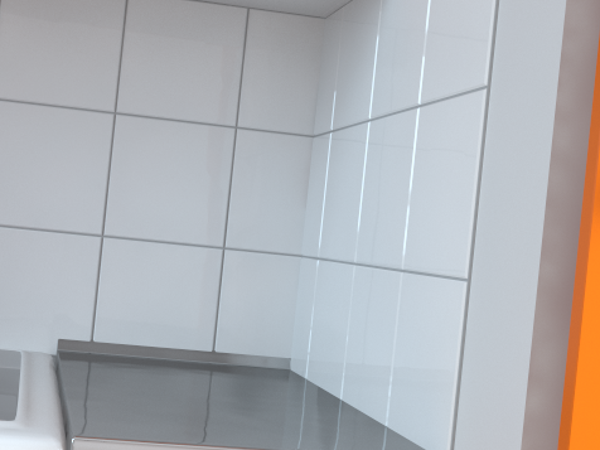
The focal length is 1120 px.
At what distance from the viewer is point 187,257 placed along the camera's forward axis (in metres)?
1.70

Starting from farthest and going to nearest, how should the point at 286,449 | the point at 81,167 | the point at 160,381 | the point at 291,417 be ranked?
the point at 81,167
the point at 160,381
the point at 291,417
the point at 286,449

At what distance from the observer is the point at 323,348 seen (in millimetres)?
1555

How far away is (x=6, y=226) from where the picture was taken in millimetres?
1637

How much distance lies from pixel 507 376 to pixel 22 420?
1.48ft

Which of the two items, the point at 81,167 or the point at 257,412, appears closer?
the point at 257,412

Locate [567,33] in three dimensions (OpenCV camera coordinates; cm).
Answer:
(22, -16, 95)

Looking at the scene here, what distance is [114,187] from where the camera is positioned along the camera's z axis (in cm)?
167

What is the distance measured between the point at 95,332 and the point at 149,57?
424 millimetres

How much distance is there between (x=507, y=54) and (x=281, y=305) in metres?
0.76

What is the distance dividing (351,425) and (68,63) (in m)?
0.74

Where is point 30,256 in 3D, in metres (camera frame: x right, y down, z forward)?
(-0.40, 0.05, 1.64)

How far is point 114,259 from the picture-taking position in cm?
167

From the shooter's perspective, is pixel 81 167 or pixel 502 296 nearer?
pixel 502 296

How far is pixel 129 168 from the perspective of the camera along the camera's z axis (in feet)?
5.50

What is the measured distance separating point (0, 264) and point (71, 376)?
1.05 feet

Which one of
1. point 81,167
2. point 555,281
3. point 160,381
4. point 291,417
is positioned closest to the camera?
point 555,281

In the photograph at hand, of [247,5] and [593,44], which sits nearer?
[593,44]

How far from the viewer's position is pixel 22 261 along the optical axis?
5.38 feet

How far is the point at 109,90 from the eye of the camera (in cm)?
167

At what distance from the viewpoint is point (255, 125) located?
1.72 metres

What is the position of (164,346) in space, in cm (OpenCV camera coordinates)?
(-21, 18, 169)

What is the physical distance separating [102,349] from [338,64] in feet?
1.80
